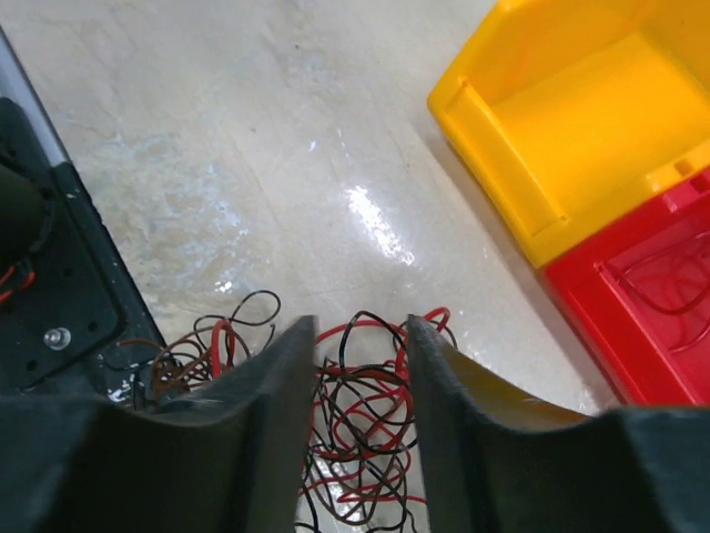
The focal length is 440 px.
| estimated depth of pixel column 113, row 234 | 28 cm. |
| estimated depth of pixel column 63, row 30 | 33 cm. |
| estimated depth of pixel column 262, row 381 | 9 cm. |
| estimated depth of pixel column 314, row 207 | 28 cm. |
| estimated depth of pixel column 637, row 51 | 29 cm. |
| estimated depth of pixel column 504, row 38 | 23 cm. |
